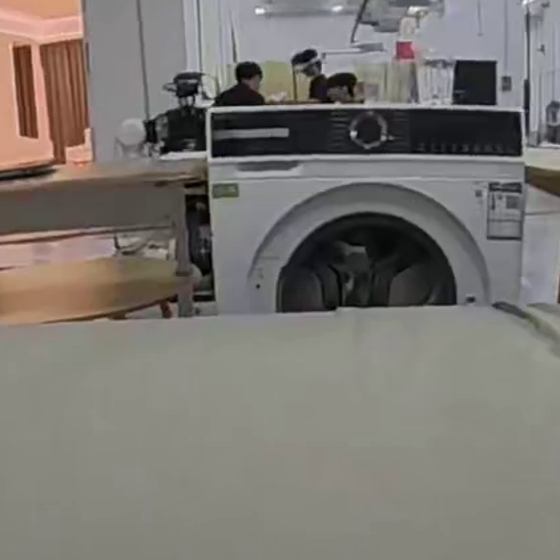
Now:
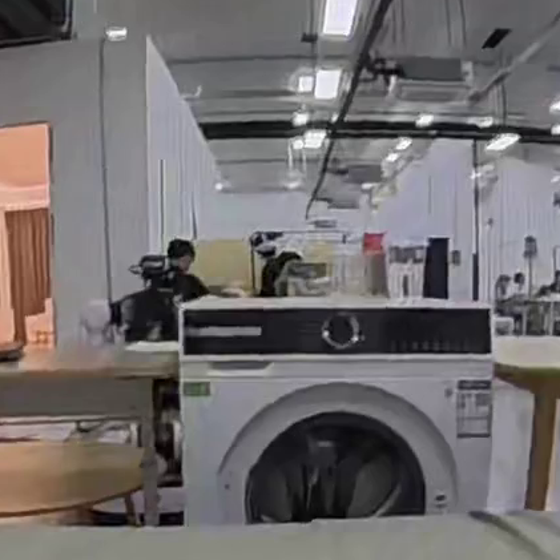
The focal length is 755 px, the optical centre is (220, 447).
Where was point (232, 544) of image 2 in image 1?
[253, 331]
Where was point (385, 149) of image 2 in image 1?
out of view
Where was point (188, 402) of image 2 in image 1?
[217, 206]
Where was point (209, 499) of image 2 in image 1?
[239, 300]
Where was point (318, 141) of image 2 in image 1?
out of view
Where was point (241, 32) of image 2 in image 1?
out of view
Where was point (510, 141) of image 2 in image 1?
out of view
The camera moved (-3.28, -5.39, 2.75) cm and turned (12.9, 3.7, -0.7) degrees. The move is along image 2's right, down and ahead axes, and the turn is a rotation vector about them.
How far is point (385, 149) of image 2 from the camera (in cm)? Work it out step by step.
Match in image 1: out of view, so can't triangulate
Depth ≈ 764.0 cm
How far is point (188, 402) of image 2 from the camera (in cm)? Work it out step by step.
Match in image 1: (217, 206)
Lens distortion: too large to triangulate
Depth ≈ 139.1 cm
